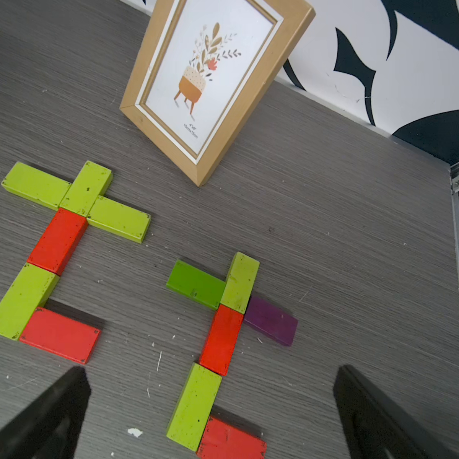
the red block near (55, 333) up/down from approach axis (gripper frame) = Down: 9 cm
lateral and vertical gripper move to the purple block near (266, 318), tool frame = Right: 5 cm / down: 11 cm
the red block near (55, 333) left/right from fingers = Left: 15 cm
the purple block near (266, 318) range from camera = 28 cm
